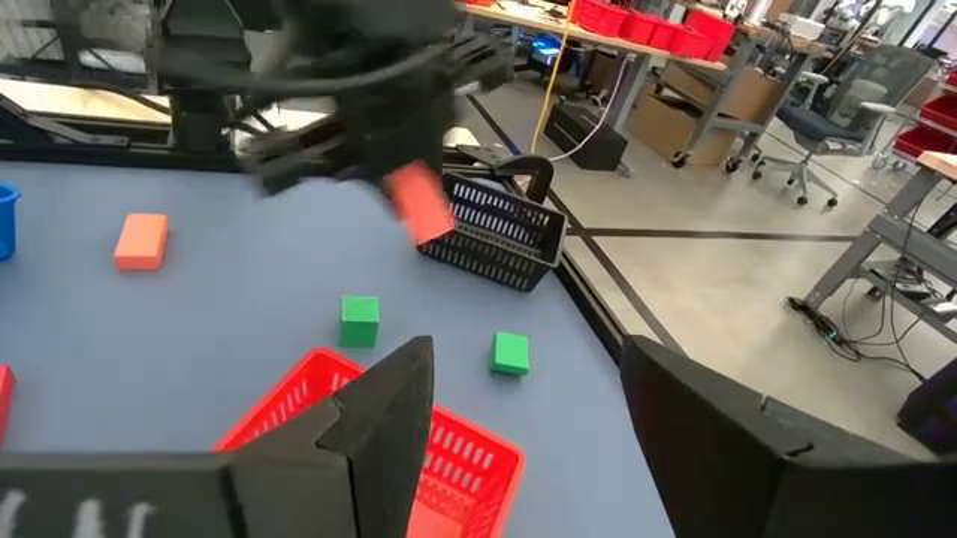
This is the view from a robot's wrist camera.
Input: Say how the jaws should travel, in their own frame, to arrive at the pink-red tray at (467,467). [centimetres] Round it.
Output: left: 2 centimetres, down: 17 centimetres, forward: 15 centimetres
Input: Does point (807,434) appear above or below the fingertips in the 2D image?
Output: below
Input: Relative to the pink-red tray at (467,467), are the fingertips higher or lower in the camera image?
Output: higher
